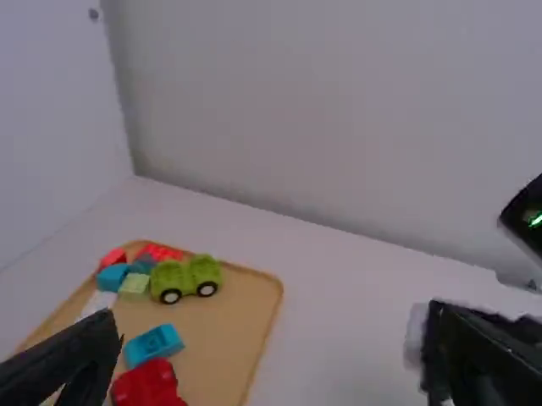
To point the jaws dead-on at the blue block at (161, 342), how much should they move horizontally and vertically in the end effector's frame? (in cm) left by 13.7, down by 23.9
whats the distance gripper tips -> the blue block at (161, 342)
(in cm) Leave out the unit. 34.4
